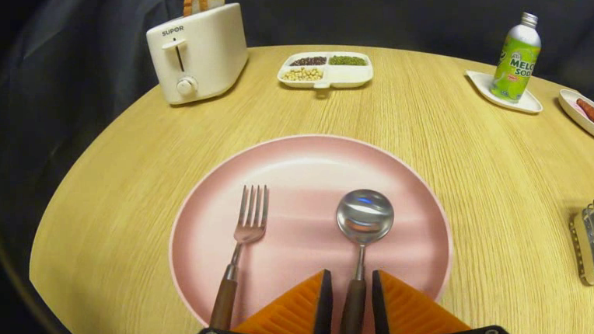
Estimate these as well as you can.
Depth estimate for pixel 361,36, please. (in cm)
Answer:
60.7 cm
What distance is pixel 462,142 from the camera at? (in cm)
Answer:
25.1 cm
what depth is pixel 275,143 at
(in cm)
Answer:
23.7 cm
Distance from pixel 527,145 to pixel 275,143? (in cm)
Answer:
31.6 cm
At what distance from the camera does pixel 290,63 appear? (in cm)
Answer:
45.5 cm
